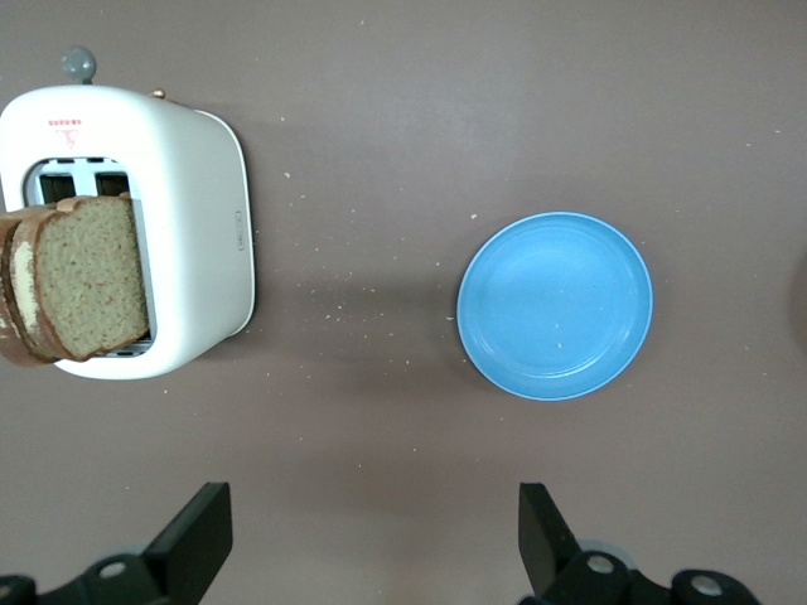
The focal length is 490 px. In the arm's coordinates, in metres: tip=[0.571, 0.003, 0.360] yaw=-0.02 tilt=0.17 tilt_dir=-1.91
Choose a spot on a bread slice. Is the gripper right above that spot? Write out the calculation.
Bread slice: pixel (77, 277)
Going straight down, the gripper lands at: (416, 279)
Gap right in the image ≈ -0.214 m
Gap up in the image ≈ 0.046 m
Image right, in the arm's axes = (cos(yaw), sin(yaw)) = (cos(-0.02), sin(-0.02)) = (1.000, -0.020)
Image up, in the arm's axes = (-sin(yaw), cos(yaw)) = (0.020, 1.000)
Move = gap right × image right + gap up × image up = -0.214 × (1.000, -0.020) + 0.046 × (0.020, 1.000) = (-0.213, 0.050) m
Target = tip + move = (0.571, 0.003) + (-0.213, 0.050) = (0.358, 0.053) m
Distance to move = √((-0.213)² + 0.050²) = 0.219 m
Lined up (within 0.02 m)? 0.219 ≥ 0.02, so no
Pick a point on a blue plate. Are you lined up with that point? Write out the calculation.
Blue plate: pixel (556, 303)
Going straight down, the gripper lands at: (416, 279)
Gap right in the image ≈ 0.148 m
Gap up in the image ≈ -0.026 m
Image right, in the arm's axes = (cos(yaw), sin(yaw)) = (cos(-0.02), sin(-0.02)) = (1.000, -0.020)
Image up, in the arm's axes = (-sin(yaw), cos(yaw)) = (0.020, 1.000)
Move = gap right × image right + gap up × image up = 0.148 × (1.000, -0.020) + (-0.026) × (0.020, 1.000) = (0.147, -0.029) m
Target = tip + move = (0.571, 0.003) + (0.147, -0.029) = (0.718, -0.026) m
Distance to move = √(0.147² + (-0.029)²) = 0.150 m
Lined up (within 0.02 m)? 0.150 ≥ 0.02, so no
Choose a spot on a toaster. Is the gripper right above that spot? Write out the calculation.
Toaster: pixel (73, 139)
Going straight down, the gripper lands at: (416, 279)
Gap right in the image ≈ -0.233 m
Gap up in the image ≈ 0.136 m
Image right, in the arm's axes = (cos(yaw), sin(yaw)) = (cos(-0.02), sin(-0.02)) = (1.000, -0.020)
Image up, in the arm's axes = (-sin(yaw), cos(yaw)) = (0.020, 1.000)
Move = gap right × image right + gap up × image up = -0.233 × (1.000, -0.020) + 0.136 × (0.020, 1.000) = (-0.230, 0.141) m
Target = tip + move = (0.571, 0.003) + (-0.230, 0.141) = (0.341, 0.144) m
Distance to move = √((-0.230)² + 0.141²) = 0.270 m
Lined up (within 0.02 m)? 0.270 ≥ 0.02, so no
